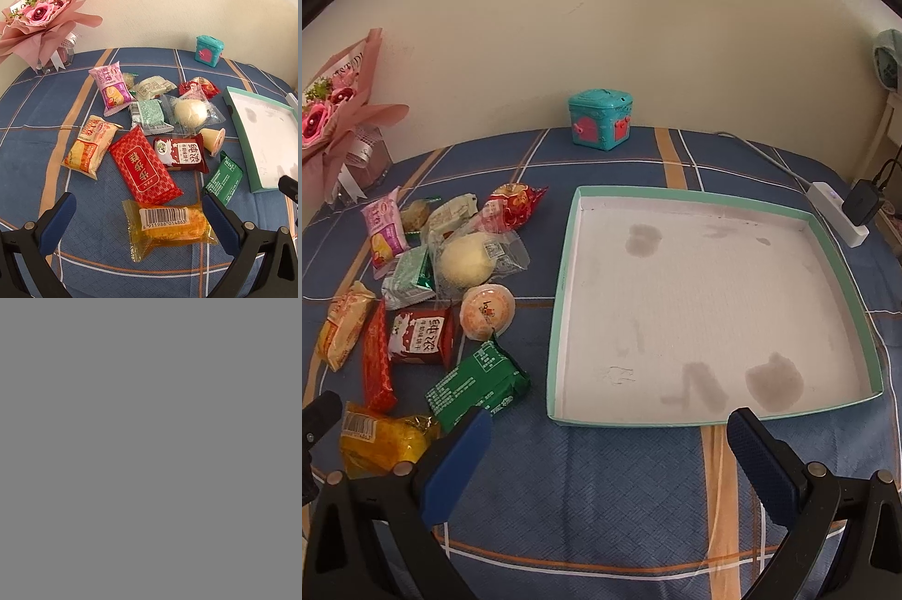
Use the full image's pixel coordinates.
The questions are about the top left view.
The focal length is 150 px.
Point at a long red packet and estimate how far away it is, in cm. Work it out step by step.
Pixel: (145, 172)
Edges: (125, 182), (159, 159)
Size in the image = √((159 − 125)² + (182 − 159)²) = 41 px
Real size ≈ 5.4 cm
Depth = focal length × real size / size in the image = 150 × 5.4 / 41 = 19.8 cm
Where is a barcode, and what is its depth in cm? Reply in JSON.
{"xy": [165, 217], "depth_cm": 13.8}
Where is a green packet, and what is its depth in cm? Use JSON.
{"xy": [224, 178], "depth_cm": 17.2}
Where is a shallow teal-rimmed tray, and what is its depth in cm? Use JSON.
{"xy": [235, 120], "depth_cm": 24.1}
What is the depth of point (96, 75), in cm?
25.0
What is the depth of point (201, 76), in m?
0.324
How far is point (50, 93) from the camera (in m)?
0.317
